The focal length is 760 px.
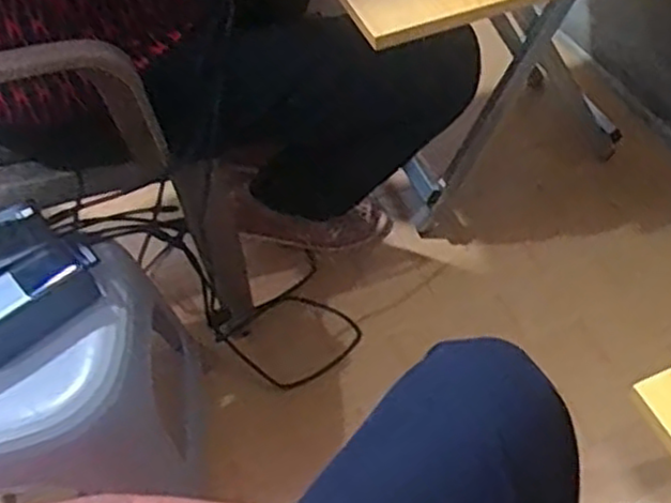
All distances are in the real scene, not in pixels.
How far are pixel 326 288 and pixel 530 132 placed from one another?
1.463 feet

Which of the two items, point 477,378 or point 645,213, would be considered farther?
point 645,213

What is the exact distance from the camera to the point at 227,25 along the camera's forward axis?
0.803 m

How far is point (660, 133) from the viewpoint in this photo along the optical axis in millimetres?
1217

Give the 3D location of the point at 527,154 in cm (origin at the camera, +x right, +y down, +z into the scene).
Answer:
(31.9, -16.1, 124.2)

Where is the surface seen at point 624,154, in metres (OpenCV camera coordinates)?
(0.472, -0.158, 1.208)

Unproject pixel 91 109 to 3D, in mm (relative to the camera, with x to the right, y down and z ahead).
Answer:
(-250, -146, 788)

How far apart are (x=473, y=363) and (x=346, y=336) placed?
534 millimetres

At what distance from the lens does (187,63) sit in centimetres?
80.4

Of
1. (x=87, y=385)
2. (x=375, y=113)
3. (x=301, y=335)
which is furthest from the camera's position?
(x=301, y=335)

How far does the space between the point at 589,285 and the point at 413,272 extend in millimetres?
247

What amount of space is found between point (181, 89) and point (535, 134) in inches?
26.01

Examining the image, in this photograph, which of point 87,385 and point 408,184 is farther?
point 408,184

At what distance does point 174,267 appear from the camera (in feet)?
3.764

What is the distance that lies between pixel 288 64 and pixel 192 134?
133 millimetres

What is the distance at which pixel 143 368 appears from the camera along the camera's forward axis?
0.771 metres

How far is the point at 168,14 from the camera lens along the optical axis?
804 millimetres

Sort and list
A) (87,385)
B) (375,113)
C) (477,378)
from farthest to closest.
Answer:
(375,113) > (87,385) > (477,378)

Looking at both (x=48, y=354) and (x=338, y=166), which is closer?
(x=48, y=354)

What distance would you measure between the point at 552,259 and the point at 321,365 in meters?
0.373

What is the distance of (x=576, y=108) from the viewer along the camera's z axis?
1.224 m

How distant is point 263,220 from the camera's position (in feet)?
3.513

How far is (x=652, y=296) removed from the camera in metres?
1.007
